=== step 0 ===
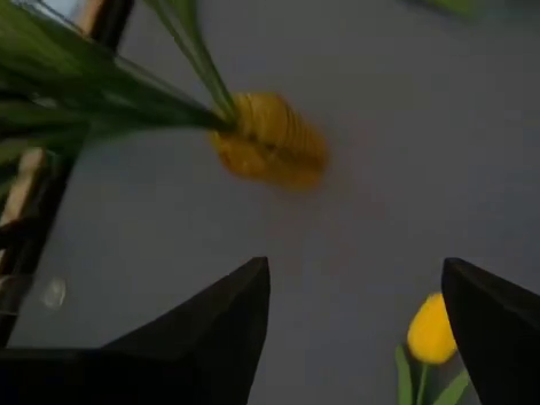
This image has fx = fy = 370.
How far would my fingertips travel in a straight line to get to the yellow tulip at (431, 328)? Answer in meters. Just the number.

0.158

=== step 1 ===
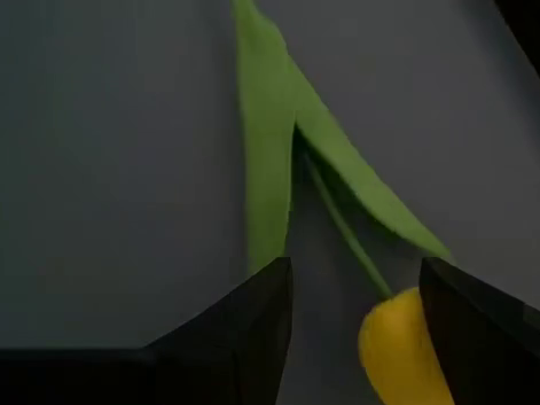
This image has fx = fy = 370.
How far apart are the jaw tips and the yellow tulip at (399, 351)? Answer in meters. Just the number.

0.025

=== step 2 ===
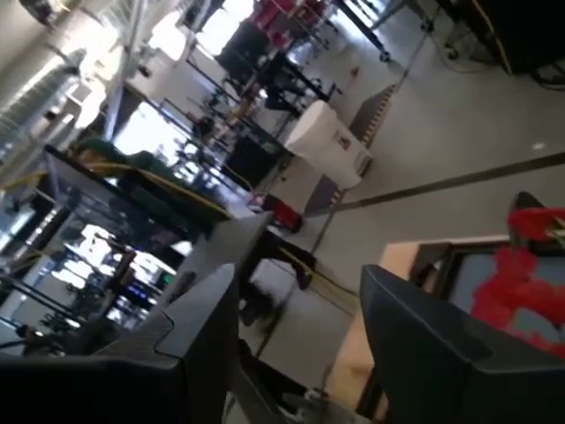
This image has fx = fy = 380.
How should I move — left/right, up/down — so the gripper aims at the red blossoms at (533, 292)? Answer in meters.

0.113 right, then 0.040 down

